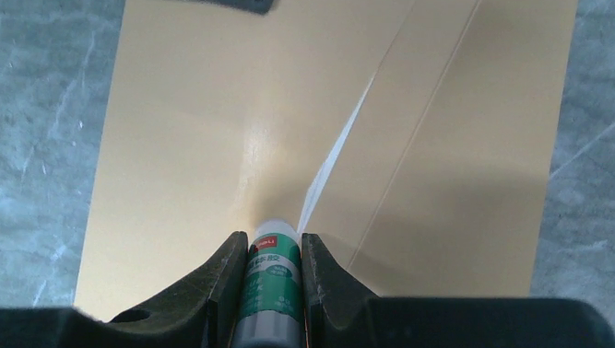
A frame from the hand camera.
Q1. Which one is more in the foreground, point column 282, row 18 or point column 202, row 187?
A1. point column 282, row 18

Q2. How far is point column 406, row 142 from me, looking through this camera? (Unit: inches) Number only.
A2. 5.9

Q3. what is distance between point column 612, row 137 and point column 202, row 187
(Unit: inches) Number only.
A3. 6.0

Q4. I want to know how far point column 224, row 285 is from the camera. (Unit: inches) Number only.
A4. 3.6

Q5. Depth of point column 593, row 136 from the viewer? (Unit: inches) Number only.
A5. 5.8

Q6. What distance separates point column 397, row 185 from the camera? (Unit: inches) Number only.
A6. 6.1

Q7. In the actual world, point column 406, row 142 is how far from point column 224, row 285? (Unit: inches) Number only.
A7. 3.5

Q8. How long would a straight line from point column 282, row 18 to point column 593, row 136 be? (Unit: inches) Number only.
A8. 4.6

